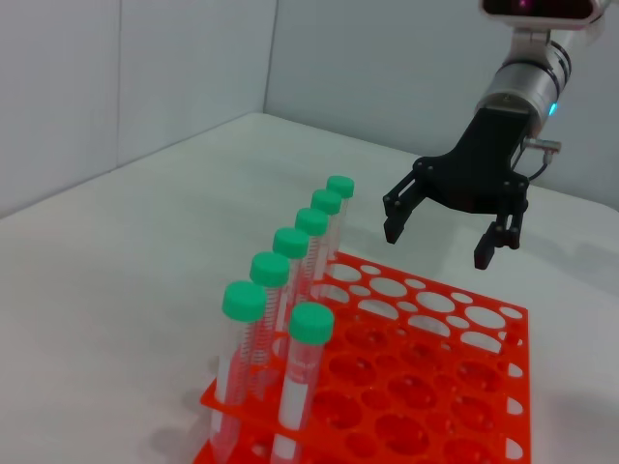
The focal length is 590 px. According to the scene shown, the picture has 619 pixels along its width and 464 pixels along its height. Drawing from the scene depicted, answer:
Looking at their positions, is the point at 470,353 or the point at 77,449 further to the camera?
the point at 470,353

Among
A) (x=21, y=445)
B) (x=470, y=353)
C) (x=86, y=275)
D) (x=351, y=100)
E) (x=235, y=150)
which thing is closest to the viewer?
(x=21, y=445)

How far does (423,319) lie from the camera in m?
0.457

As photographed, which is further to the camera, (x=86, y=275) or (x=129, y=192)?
(x=129, y=192)

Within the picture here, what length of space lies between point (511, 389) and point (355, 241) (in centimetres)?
27.6

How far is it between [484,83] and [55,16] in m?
0.568

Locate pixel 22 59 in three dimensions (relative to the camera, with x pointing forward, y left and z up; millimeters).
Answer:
(490, 231, 144)

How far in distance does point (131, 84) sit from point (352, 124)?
1.269ft

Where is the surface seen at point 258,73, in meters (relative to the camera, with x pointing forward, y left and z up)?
(0.902, 0.068, 0.245)

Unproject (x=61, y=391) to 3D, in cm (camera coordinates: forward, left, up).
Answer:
(36.6, 14.9, -9.7)

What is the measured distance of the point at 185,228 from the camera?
57.2 cm

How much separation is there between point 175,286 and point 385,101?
522mm

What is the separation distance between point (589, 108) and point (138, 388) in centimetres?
70.4

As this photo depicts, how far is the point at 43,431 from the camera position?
1.110 feet

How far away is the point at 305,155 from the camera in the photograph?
2.655 ft

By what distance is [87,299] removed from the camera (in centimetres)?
45.1

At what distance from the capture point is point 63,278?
46.8 cm

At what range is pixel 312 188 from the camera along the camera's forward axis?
0.713m

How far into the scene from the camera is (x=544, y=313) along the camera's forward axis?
54.8 centimetres

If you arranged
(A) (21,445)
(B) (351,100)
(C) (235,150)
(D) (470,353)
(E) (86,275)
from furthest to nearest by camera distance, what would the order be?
(B) (351,100)
(C) (235,150)
(E) (86,275)
(D) (470,353)
(A) (21,445)

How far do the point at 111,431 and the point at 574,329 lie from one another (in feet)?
1.316

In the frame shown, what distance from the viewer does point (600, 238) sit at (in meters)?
0.727

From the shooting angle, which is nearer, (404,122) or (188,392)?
(188,392)
